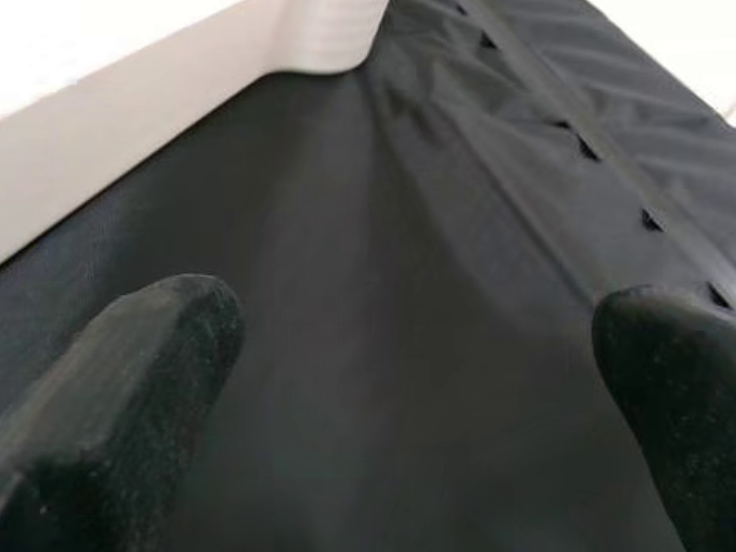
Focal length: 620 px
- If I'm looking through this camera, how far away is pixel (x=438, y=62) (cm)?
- 23.6 centimetres
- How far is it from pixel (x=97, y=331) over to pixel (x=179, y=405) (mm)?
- 13 millimetres
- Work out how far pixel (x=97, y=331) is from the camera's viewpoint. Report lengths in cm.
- 7.5 centimetres
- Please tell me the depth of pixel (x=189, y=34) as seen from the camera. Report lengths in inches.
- 6.0 inches
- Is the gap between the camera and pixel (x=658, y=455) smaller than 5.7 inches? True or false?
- true
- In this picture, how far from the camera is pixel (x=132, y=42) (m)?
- 0.141 metres
